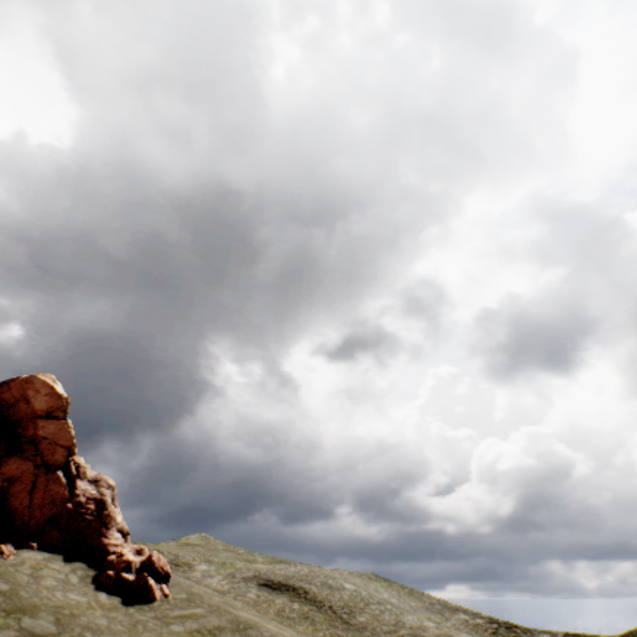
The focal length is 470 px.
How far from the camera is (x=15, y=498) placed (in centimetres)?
2018

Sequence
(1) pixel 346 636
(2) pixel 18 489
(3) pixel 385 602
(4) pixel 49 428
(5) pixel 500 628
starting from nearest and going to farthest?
(2) pixel 18 489 → (4) pixel 49 428 → (1) pixel 346 636 → (3) pixel 385 602 → (5) pixel 500 628

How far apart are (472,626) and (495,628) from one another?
299cm

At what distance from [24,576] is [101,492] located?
723cm

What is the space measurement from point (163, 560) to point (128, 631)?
18.7 ft

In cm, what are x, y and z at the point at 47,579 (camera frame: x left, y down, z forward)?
(1079, 1050, 1783)

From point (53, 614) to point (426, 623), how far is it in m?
32.4

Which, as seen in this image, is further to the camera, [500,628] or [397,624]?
[500,628]

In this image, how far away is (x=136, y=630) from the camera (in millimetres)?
16237

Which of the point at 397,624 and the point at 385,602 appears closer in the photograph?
the point at 397,624

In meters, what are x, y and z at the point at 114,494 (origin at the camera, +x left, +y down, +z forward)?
(11.33, 9.97, 25.27)

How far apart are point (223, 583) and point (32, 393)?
27436 millimetres

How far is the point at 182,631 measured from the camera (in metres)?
17.0

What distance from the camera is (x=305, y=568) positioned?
45386mm

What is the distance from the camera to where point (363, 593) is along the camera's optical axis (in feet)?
136

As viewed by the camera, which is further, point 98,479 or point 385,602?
point 385,602

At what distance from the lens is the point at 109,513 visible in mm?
23198

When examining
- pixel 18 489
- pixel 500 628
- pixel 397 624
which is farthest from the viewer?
pixel 500 628

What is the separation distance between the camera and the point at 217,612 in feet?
63.9

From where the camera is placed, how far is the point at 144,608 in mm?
18116

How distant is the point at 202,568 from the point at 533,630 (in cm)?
3639

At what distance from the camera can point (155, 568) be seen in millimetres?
20482

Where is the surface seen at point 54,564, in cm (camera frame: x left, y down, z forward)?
(1139, 1077, 1940)
